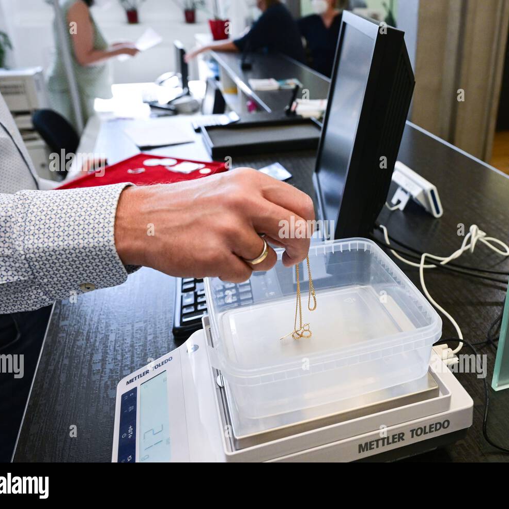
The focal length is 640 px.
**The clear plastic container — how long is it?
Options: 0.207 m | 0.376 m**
0.207 m

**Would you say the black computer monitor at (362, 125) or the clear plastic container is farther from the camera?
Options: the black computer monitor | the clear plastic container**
the black computer monitor

